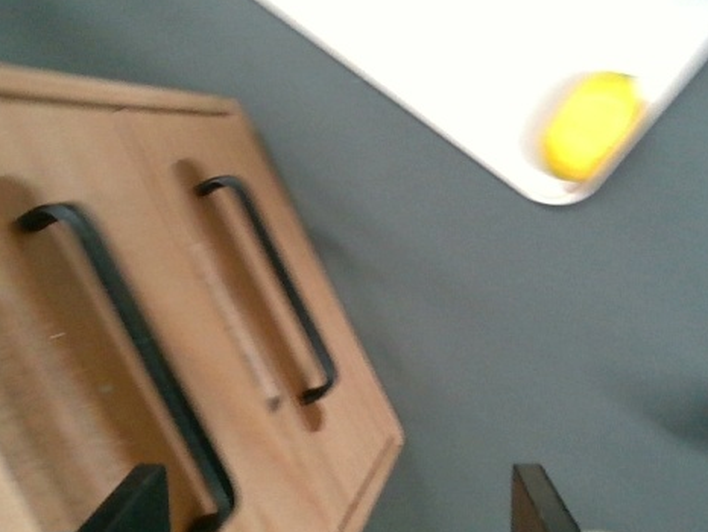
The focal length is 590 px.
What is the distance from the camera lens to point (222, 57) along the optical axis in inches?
20.32

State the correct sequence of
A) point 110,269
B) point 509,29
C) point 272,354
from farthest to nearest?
point 509,29 > point 272,354 > point 110,269

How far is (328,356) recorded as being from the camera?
1.332ft

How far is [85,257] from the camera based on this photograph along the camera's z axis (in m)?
0.257

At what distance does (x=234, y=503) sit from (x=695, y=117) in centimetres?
39.7

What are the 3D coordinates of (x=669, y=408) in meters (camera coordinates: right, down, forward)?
(0.255, 0.115, 0.462)

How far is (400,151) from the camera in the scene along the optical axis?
486 mm

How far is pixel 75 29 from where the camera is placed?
0.556 meters

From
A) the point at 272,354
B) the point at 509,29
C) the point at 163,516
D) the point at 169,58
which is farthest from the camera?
the point at 169,58

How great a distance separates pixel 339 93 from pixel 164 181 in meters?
0.179

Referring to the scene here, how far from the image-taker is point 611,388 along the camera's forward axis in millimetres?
474

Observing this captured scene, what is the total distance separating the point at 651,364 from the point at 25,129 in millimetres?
459

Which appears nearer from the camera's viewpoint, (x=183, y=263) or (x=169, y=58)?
(x=183, y=263)

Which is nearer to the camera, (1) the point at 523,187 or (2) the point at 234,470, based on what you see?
(2) the point at 234,470

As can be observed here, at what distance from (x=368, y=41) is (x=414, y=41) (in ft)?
0.122

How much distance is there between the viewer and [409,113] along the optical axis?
1.562 ft

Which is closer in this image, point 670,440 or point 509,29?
point 509,29

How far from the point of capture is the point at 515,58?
43.9 cm

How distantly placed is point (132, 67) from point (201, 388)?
0.352 meters

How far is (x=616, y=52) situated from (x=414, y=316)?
26.0cm

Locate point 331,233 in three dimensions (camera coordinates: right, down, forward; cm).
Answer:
(-1.9, -2.9, 52.1)

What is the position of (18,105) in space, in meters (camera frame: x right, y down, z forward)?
(-0.170, -0.082, 0.302)

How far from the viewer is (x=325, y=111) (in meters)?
0.498
